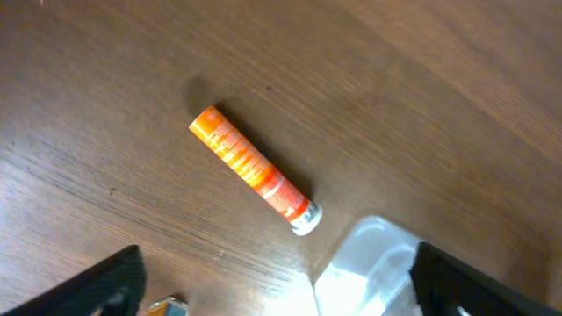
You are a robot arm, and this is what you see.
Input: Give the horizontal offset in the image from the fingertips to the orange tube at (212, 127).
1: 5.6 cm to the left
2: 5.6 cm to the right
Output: 1: 5.6 cm to the left
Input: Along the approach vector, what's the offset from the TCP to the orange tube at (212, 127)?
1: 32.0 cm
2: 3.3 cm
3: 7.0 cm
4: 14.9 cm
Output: 4: 14.9 cm
